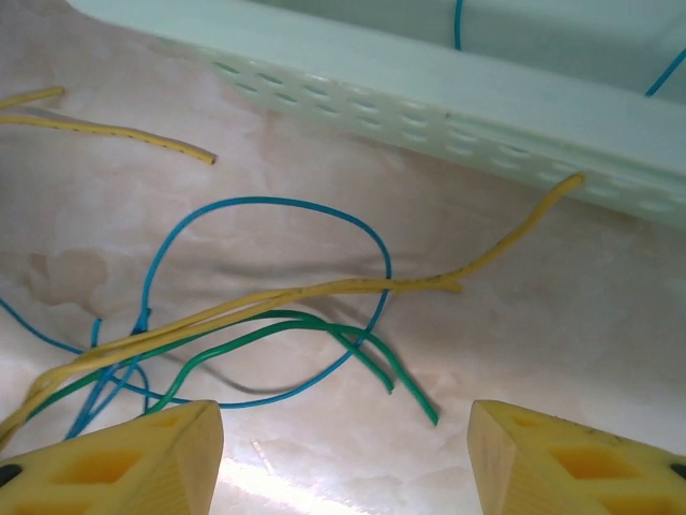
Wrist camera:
Input: Sideways, where's the white basket near [539, 102] compared to the fingertips in m? Roughly is fine. Format: JSON Count left as positive.
Output: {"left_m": -0.03}
